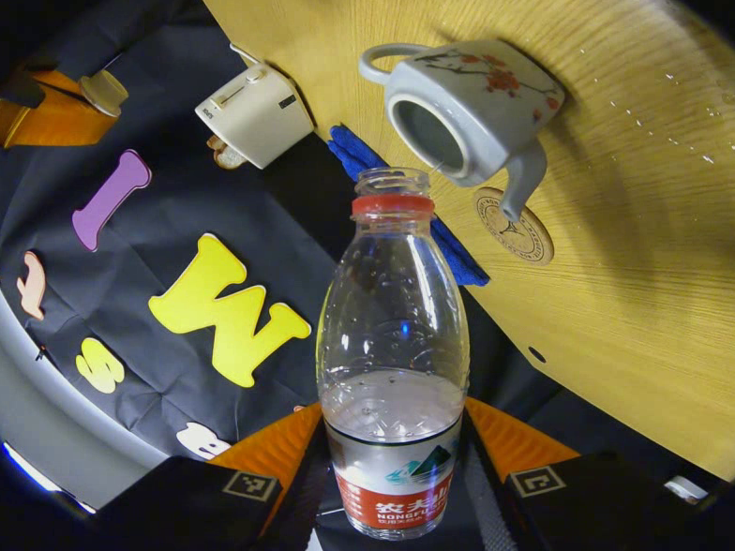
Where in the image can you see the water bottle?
(394, 349)

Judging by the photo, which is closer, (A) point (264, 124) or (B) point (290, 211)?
(A) point (264, 124)

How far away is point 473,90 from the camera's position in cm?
6.4

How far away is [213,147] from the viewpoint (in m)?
0.435

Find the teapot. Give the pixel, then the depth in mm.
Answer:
[470,110], 65 mm

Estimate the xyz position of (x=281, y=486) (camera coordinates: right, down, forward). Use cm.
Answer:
(-2.7, 6.9, 6.4)

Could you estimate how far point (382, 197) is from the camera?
0.091 metres

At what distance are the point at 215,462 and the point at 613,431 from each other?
76.0cm

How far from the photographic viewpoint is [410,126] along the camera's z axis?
0.319 ft

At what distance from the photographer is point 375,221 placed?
0.095 metres

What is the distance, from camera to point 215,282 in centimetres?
57.9

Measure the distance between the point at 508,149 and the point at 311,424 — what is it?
132mm

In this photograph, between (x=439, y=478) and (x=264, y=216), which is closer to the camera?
(x=439, y=478)

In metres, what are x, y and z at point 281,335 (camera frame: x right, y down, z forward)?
(-0.182, 0.141, 0.602)

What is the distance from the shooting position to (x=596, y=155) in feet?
0.282

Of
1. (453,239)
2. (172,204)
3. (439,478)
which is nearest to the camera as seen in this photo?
(439,478)

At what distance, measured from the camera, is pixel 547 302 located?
0.792 feet

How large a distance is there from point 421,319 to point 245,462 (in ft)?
0.274

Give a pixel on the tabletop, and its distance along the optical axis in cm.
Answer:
(643,245), 9.4 cm

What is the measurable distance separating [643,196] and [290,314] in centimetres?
59.5
